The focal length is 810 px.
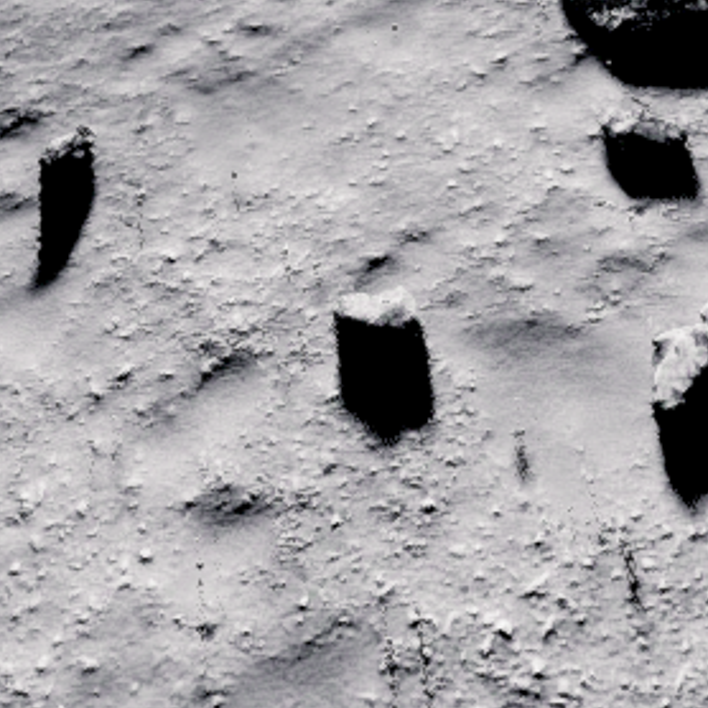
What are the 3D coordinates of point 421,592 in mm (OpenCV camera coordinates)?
(482, 1460, 5546)

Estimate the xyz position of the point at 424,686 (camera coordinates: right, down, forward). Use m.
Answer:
(0.48, 1.93, 5.33)

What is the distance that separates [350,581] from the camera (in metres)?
5.72

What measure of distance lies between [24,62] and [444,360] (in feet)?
20.4

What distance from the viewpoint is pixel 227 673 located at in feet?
18.9

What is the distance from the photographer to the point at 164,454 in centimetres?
652

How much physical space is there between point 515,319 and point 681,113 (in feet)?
7.84

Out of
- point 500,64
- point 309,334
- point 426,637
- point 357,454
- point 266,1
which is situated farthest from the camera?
point 266,1

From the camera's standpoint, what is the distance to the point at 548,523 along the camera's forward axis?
5.44 meters

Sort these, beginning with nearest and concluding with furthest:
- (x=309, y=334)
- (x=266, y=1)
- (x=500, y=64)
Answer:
(x=309, y=334), (x=500, y=64), (x=266, y=1)

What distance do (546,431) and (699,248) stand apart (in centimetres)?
183

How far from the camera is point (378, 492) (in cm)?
589

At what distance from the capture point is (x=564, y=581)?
5280mm

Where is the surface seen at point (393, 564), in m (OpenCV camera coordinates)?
(0.31, 1.31, 5.67)

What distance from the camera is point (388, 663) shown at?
215 inches

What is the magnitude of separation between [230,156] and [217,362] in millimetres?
2141

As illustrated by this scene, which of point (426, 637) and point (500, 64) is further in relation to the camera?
point (500, 64)

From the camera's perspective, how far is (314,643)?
18.5 feet

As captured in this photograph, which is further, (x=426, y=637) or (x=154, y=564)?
(x=154, y=564)

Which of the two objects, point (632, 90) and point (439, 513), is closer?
point (439, 513)

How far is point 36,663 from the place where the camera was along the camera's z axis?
20.3 ft

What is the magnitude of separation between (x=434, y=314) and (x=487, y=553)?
1.78 meters

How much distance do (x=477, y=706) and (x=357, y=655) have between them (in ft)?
2.62
